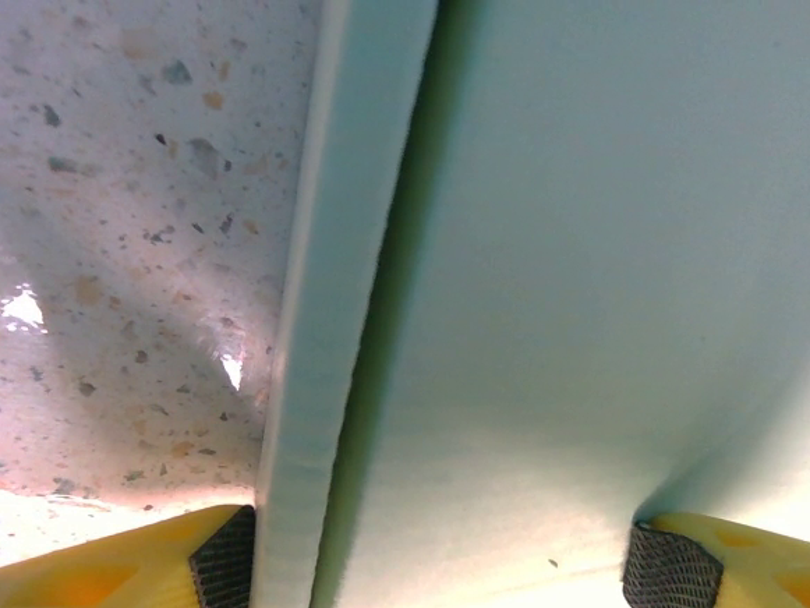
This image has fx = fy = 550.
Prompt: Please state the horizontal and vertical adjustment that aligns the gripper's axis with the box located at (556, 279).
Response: The gripper should go 0.6 inches to the right and 1.6 inches up.

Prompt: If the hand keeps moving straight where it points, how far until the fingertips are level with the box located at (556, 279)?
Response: Approx. 0.6 inches.

